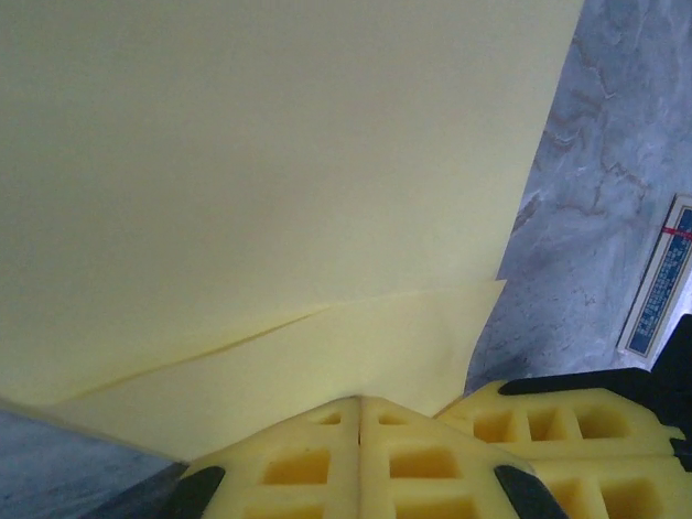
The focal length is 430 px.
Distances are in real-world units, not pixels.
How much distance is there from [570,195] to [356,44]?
0.316 ft

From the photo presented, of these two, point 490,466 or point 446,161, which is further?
point 446,161

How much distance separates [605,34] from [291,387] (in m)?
0.118

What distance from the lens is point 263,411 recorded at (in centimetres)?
7.4

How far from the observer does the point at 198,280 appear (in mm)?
59

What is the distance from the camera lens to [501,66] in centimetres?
8.8

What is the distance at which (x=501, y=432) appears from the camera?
112 mm

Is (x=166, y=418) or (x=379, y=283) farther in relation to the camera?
(x=379, y=283)

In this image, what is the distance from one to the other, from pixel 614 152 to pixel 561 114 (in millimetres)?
47

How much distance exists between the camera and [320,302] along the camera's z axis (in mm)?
75

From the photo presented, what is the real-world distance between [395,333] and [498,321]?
0.158ft

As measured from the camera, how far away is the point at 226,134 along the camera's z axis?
55mm

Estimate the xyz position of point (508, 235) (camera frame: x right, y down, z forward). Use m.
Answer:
(0.043, -0.006, 0.113)

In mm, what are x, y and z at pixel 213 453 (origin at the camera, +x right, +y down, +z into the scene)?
(-21, 30, 67)

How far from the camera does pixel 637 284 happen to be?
223mm

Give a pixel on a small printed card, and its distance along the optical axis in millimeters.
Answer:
(661,279), 220 millimeters

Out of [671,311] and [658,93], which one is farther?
[671,311]

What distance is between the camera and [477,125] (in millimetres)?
88
